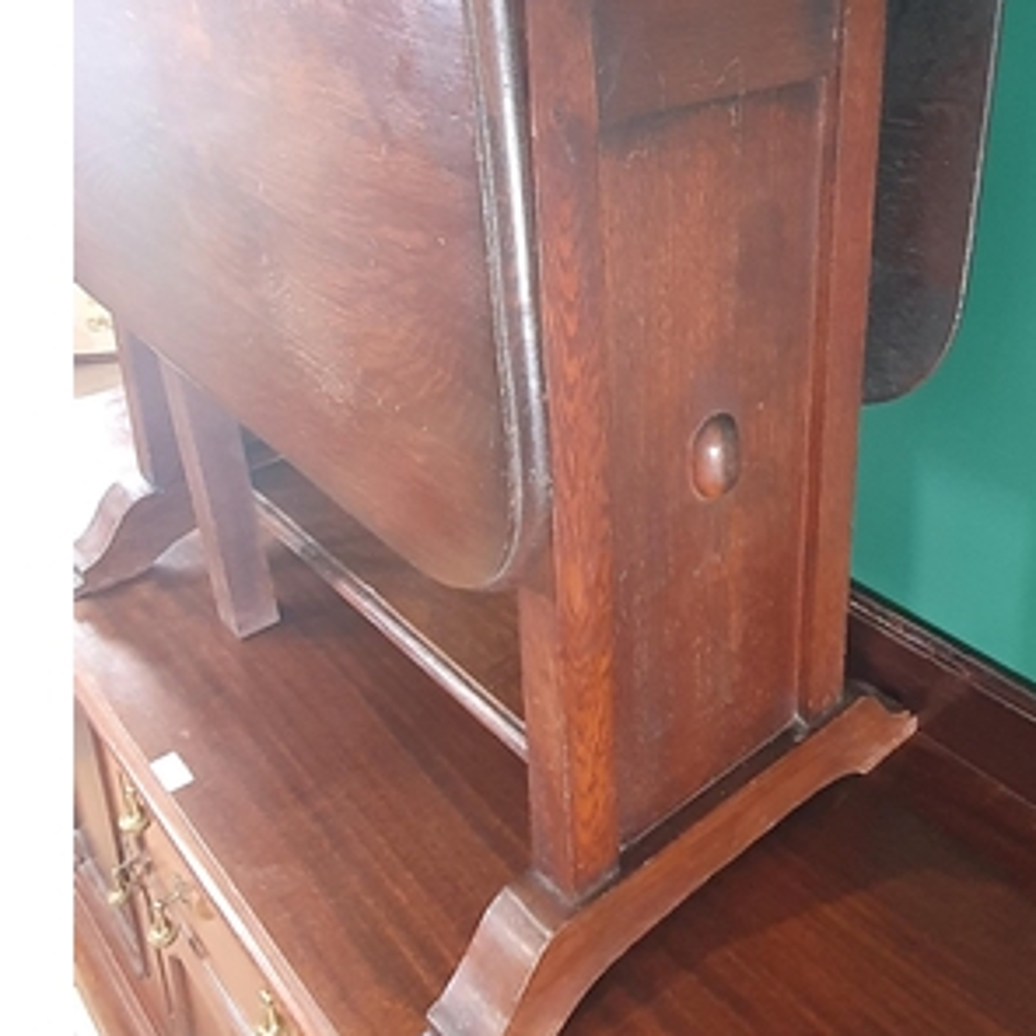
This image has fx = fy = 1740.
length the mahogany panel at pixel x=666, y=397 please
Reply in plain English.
447 millimetres or so.
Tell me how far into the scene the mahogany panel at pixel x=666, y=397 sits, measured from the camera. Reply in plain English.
The mahogany panel at pixel x=666, y=397 sits about 1068 millimetres away.
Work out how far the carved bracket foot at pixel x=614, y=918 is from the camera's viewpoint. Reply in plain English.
The camera is 1131 millimetres from the carved bracket foot at pixel x=614, y=918.
